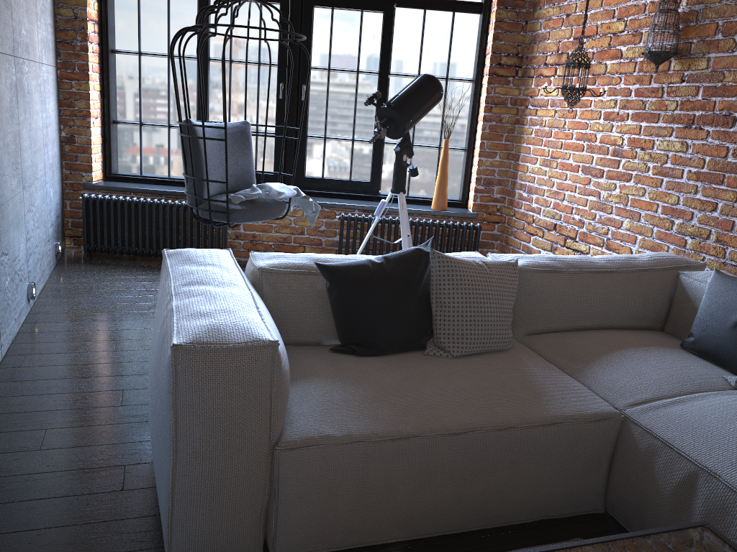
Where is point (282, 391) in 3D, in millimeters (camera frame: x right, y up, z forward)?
(-227, -294, 1684)

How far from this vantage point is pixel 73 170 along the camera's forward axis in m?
4.82

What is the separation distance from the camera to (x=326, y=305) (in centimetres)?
233

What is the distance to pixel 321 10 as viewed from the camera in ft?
130

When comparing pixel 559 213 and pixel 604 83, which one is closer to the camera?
pixel 604 83

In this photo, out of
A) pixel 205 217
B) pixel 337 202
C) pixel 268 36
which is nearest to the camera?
pixel 205 217

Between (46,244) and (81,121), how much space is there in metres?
1.14

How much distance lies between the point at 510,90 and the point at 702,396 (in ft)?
10.3

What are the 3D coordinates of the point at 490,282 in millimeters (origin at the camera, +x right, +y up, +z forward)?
(450, -10, 2352)

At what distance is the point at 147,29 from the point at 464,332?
136 ft

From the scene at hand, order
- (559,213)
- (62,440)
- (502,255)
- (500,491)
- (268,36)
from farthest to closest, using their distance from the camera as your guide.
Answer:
1. (268,36)
2. (559,213)
3. (502,255)
4. (62,440)
5. (500,491)

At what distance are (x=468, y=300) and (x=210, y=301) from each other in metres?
0.92

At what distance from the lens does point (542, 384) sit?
212 centimetres

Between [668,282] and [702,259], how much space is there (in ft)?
1.40

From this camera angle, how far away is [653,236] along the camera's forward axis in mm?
3434

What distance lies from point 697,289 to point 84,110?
4.22 meters

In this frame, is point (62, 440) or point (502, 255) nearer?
point (62, 440)

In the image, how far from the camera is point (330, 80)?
40814 millimetres

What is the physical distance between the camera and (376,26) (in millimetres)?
40002

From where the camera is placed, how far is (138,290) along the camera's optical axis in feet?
13.3

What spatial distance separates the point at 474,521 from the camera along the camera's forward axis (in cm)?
193

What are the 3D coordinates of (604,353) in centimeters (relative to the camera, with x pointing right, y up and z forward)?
(89, -28, 240)

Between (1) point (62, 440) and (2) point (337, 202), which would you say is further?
(2) point (337, 202)
